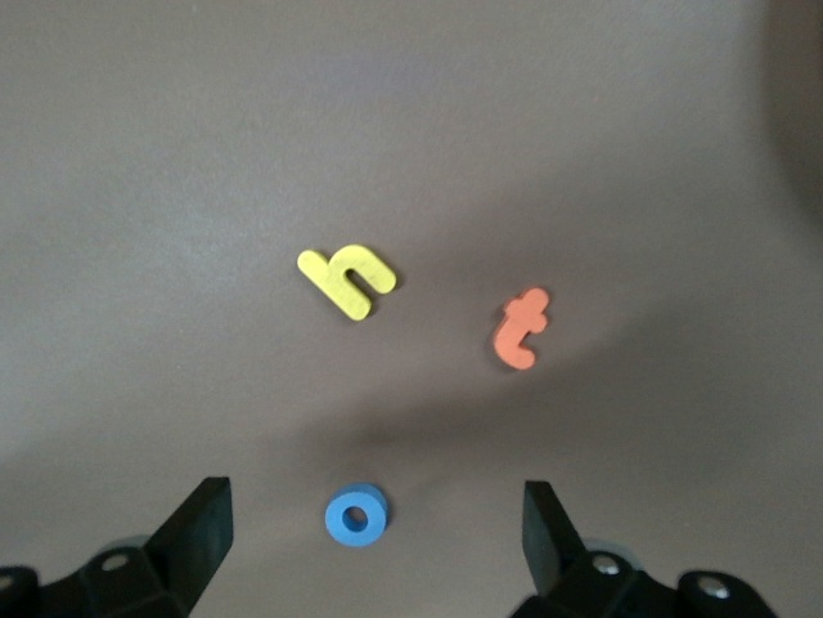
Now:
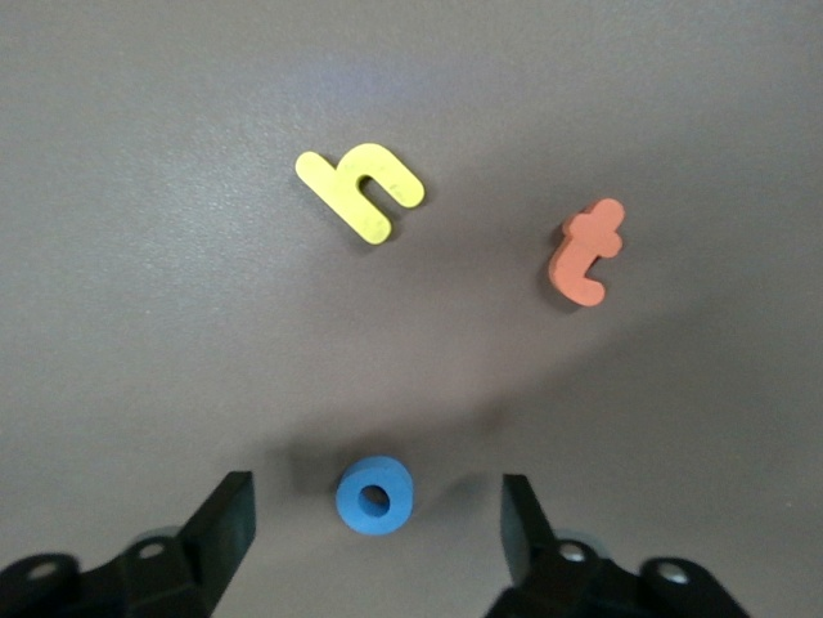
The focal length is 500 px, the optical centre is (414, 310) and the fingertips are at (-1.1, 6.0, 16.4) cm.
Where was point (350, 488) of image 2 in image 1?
[336, 509]
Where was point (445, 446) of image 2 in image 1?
[413, 473]
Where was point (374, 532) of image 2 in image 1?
[355, 543]
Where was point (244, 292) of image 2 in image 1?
[254, 353]
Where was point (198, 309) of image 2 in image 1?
[217, 365]
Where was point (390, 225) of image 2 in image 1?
[369, 306]
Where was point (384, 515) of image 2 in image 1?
[363, 530]
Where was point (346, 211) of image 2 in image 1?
[335, 295]
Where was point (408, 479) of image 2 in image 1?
[383, 501]
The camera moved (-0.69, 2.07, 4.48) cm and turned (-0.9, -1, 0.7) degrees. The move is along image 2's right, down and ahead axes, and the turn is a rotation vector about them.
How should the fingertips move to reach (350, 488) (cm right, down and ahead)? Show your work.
Match in image 1: (336, 509)
Lens distortion: small, but there's too little parallax to triangulate reliably
Depth ≈ 15.8 cm
Right of the camera = (x − centre x) × depth ÷ focal length = (350 − 414) × 15.8 ÷ 500 = -2.0 cm
Down from the camera = (y − centre y) × depth ÷ focal length = (488 − 310) × 15.8 ÷ 500 = 5.6 cm
Offset = (right, down, depth) − fingertips = (-2.0, 5.6, 15.8) − (-1.1, 6.0, 16.4) = (-0.9, -0.4, -0.6) cm
If I closed now, would that point be between the fingertips? yes
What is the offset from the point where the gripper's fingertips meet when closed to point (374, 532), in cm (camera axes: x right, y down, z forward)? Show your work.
Match in image 1: (355, 543)
Lens distortion: small
With the camera's turn undone = (355, 543) rotated by (0.9, 1, -0.7) degrees = (367, 534)
Shift in x = 367 − 374 = -7 px, too small to triangulate
Depth ≈ 16.0 cm
Right of the camera = (x − centre x) × depth ÷ focal length = (374 − 414) × 16.0 ÷ 500 = -1.3 cm
Down from the camera = (y − centre y) × depth ÷ focal length = (532 − 310) × 16.0 ÷ 500 = 7.1 cm
Offset = (right, down, depth) − fingertips = (-1.3, 7.1, 16.0) − (-1.1, 6.0, 16.4) = (-0.2, 1.1, -0.4) cm
If I closed now, would that point be between the fingertips? maybe
